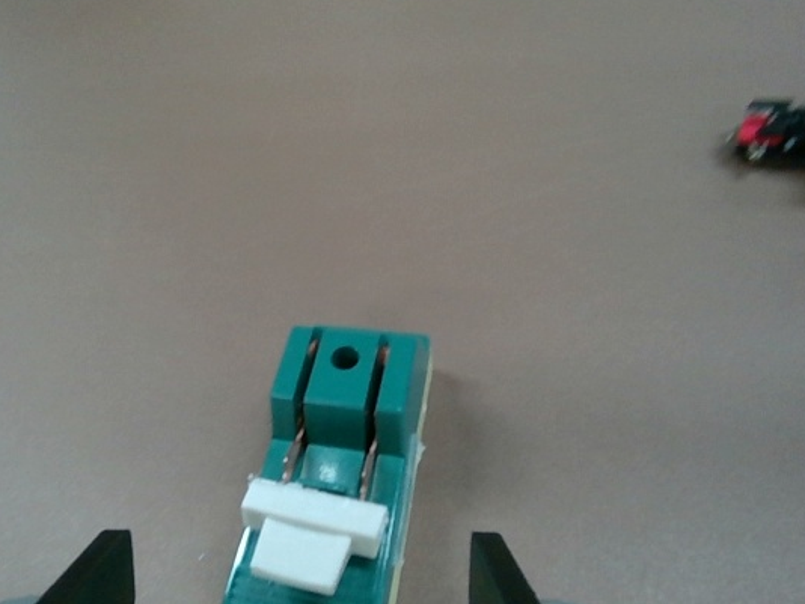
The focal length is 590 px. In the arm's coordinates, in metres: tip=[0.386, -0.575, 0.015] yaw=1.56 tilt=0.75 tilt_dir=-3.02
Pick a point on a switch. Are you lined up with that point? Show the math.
Switch: at (300, 582)
Going straight down, the gripper lands at: (301, 566)
Offset right in the image: about 0.003 m
Offset up in the image: about -0.009 m
Image right, in the arm's axes = (cos(yaw), sin(yaw)) = (cos(1.56), sin(1.56)) = (0.011, 1.000)
Image up, in the arm's axes = (-sin(yaw), cos(yaw)) = (-1.000, 0.011)
Move = offset right * image right + offset up * image up = 0.003 * (0.011, 1.000) + (-0.009) * (-1.000, 0.011) = (0.009, 0.003) m
New position = tip + move = (0.386, -0.575) + (0.009, 0.003) = (0.395, -0.572) m
Distance to move = sqrt(0.009^2 + 0.003^2) = 0.009 m
Lined up (within 0.02 m)? 0.009 < 0.02, so yes
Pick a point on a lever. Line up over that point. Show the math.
Lever: at (311, 529)
Going straight down, the gripper lands at: (301, 566)
Offset right in the image: about 0.006 m
Offset up in the image: about 0.004 m
Image right, in the arm's axes = (cos(yaw), sin(yaw)) = (cos(1.56), sin(1.56)) = (0.011, 1.000)
Image up, in the arm's axes = (-sin(yaw), cos(yaw)) = (-1.000, 0.011)
Move = offset right * image right + offset up * image up = 0.006 * (0.011, 1.000) + 0.004 * (-1.000, 0.011) = (-0.004, 0.006) m
New position = tip + move = (0.386, -0.575) + (-0.004, 0.006) = (0.382, -0.569) m
Distance to move = sqrt((-0.004)^2 + 0.006^2) = 0.007 m
Lined up already (within 0.02 m)? 0.007 < 0.02, so yes
